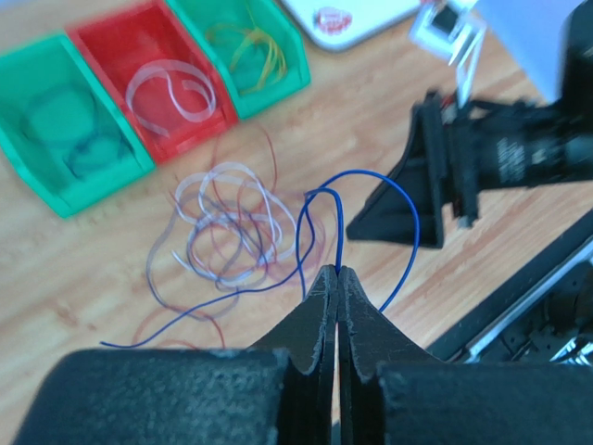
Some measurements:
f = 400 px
[request] What is the true length of the green plastic bin @ <75, 152>, not its size in pixels? Round it.
[reply] 7 in
[request] how wide the green plastic bin @ <75, 152> is? Round it.
[reply] 5 in
